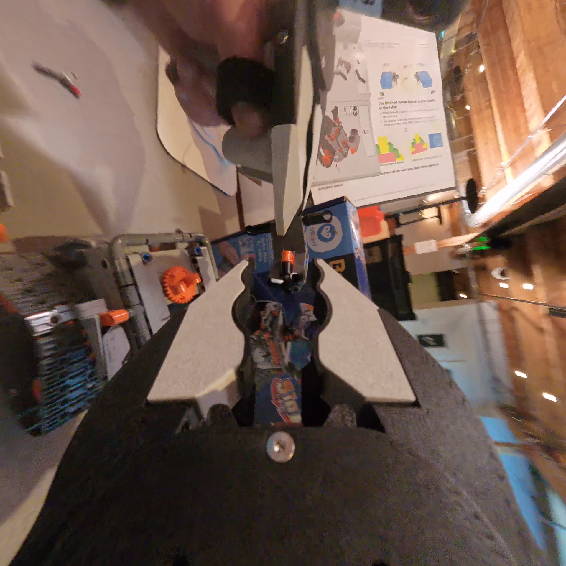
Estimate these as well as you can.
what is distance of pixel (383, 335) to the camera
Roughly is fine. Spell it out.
Eight centimetres

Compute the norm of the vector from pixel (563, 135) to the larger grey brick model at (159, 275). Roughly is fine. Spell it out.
Three hundred ninety-three centimetres

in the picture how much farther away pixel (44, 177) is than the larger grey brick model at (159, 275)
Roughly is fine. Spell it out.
Three centimetres

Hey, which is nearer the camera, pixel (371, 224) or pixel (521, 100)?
Pixel (371, 224)

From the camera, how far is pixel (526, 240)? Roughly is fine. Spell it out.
Four hundred ninety-one centimetres

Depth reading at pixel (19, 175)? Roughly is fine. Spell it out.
Twenty centimetres

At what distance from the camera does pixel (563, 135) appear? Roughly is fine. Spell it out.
Two hundred thirty-eight centimetres

